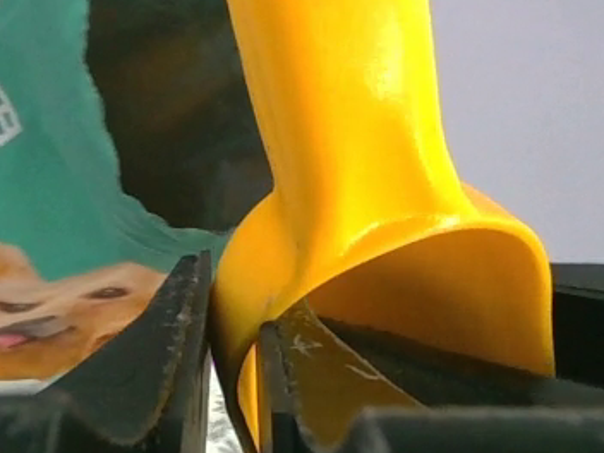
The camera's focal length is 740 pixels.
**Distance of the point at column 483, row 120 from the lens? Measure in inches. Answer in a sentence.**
The z-distance from the camera to the point at column 483, row 120 is 35.7 in.

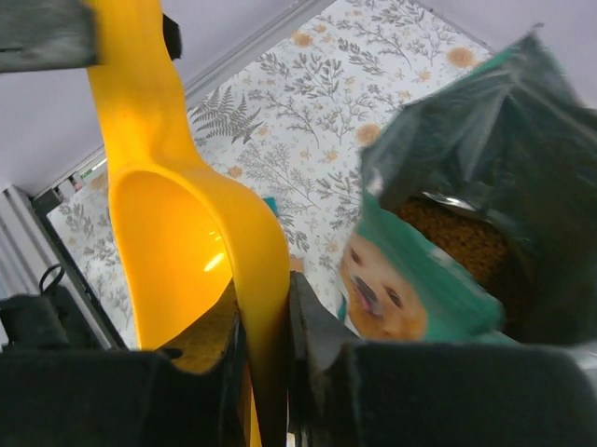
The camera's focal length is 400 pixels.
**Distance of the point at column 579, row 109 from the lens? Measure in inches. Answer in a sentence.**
The z-distance from the camera to the point at column 579, row 109 is 7.2 in.

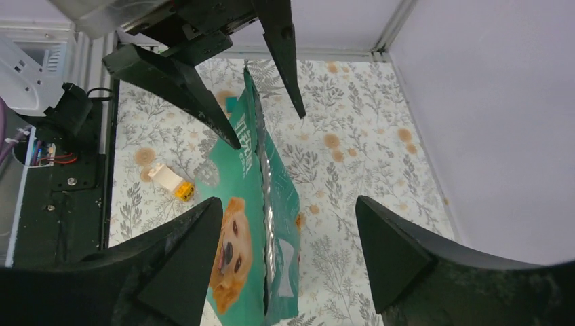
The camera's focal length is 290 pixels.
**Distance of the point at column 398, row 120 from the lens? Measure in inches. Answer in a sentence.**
The z-distance from the camera to the point at column 398, row 120 is 30.1 in.

